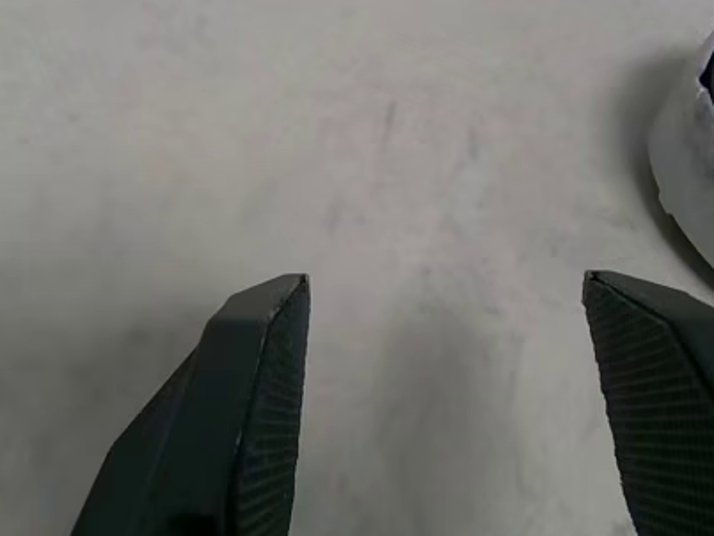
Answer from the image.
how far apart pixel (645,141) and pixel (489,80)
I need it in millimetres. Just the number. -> 43
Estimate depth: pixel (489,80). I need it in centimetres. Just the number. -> 17.4
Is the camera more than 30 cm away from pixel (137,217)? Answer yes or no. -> No
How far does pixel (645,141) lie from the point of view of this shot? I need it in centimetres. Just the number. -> 17.5
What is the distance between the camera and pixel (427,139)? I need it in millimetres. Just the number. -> 160
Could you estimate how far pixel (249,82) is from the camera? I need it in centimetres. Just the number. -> 15.6
